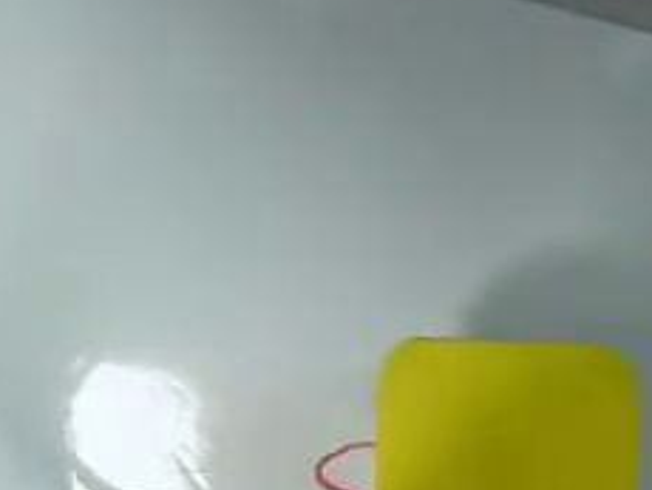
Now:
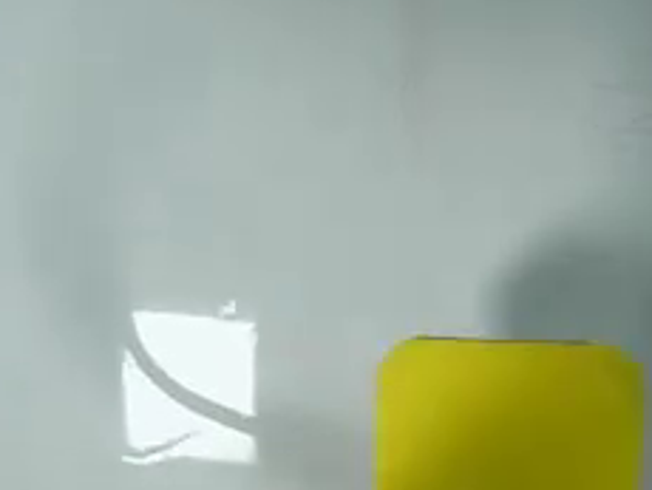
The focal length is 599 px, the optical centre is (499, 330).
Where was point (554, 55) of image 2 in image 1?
[302, 468]
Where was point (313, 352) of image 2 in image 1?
out of view
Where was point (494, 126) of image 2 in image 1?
out of view
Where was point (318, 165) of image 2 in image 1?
out of view
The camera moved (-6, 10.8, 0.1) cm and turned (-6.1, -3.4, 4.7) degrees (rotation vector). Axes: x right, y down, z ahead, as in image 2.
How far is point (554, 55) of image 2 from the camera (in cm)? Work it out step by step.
Same point in image 1: (302, 468)
Lens distortion: too large to triangulate
Depth by eye ≈ 16.5 cm
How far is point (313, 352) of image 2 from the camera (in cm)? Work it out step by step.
Same point in image 1: out of view, so can't triangulate
Depth by eye ≈ 17.5 cm
